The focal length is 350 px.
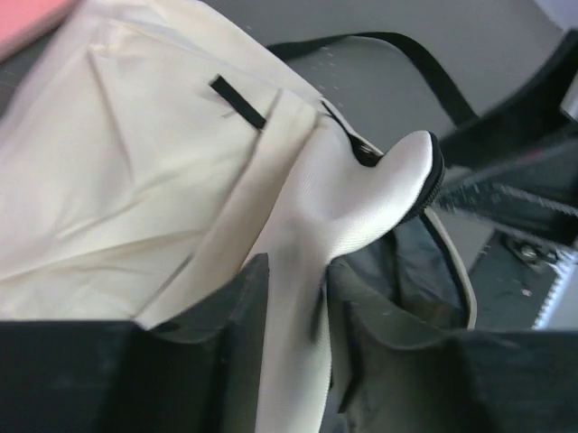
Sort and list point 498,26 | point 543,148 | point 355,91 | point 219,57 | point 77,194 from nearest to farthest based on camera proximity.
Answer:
point 543,148 < point 77,194 < point 219,57 < point 355,91 < point 498,26

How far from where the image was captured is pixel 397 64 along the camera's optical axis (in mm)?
435

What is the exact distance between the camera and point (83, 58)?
269 millimetres

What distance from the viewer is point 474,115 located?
46.1 centimetres

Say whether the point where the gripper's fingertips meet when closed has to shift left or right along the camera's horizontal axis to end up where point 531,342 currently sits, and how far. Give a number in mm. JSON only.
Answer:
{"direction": "right", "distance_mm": 21}

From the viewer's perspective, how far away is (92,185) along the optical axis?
24.6 centimetres

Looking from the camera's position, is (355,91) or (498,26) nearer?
(355,91)

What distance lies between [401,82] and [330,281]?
391mm

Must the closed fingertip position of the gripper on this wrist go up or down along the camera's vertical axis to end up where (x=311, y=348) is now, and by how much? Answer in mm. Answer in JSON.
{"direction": "down", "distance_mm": 32}

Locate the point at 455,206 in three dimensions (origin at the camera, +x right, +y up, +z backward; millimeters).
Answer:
(97, 7, -211)

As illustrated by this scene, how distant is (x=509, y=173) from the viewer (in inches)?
7.56

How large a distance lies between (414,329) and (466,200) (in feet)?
0.522

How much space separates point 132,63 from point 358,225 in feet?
0.746

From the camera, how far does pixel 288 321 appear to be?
0.142 meters

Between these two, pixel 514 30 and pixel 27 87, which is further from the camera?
pixel 514 30

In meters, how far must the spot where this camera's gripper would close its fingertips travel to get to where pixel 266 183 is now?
0.125

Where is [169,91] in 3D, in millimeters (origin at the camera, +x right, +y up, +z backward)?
(-93, 94, -263)

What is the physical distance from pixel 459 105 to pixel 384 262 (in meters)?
0.234

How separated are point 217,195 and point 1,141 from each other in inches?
6.29

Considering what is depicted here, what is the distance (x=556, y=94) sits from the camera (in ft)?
0.769

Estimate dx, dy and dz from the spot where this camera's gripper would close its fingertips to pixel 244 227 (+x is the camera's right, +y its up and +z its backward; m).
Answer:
(-0.037, 0.011, -0.109)

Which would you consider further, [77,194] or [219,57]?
[219,57]

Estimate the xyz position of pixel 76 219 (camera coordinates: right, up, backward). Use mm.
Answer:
(-149, -2, -239)

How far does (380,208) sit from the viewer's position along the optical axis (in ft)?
0.491

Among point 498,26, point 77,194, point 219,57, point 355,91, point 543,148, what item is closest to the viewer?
point 543,148

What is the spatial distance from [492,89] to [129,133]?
46.4 cm

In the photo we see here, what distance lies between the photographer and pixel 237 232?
0.841 feet
